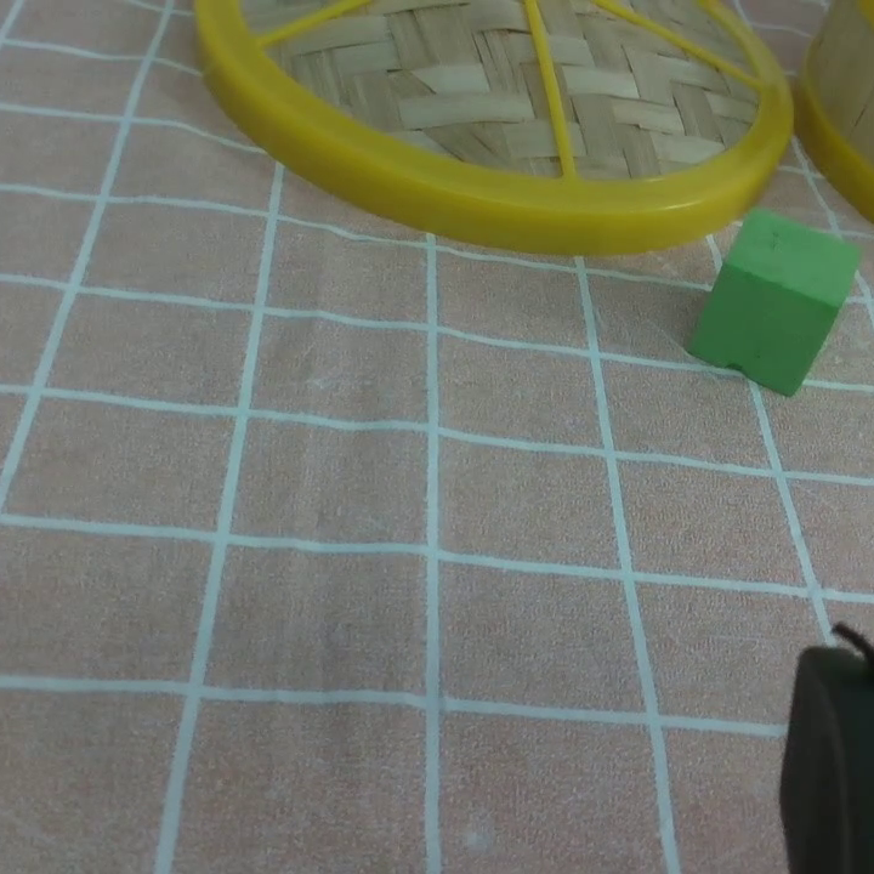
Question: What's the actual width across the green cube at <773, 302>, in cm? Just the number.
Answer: 3.2

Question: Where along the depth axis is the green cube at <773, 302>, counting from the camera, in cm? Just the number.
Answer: 27.9

